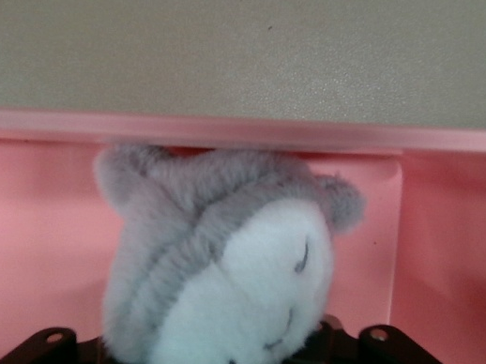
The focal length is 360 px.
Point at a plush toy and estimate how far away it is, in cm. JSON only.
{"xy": [218, 287], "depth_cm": 9.4}
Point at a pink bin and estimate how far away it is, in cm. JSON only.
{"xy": [449, 261], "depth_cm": 13.0}
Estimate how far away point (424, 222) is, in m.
0.147
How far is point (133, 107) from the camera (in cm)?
16.1
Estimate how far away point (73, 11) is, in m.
0.155
